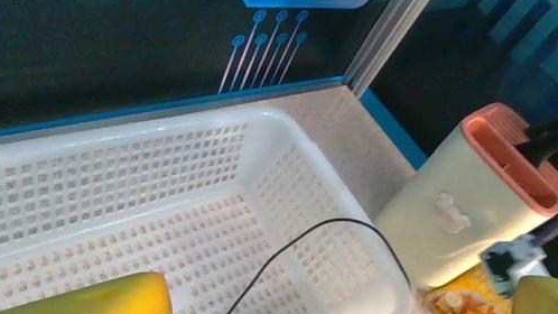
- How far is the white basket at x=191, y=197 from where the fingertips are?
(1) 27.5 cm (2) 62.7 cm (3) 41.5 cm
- 3
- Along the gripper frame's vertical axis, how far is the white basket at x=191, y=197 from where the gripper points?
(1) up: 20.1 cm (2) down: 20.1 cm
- 2
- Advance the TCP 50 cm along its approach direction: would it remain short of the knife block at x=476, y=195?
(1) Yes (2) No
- 2
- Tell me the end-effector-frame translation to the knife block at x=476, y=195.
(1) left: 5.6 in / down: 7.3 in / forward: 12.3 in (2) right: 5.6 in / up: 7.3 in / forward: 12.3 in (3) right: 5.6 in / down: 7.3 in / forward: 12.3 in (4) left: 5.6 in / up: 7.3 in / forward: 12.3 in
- 3
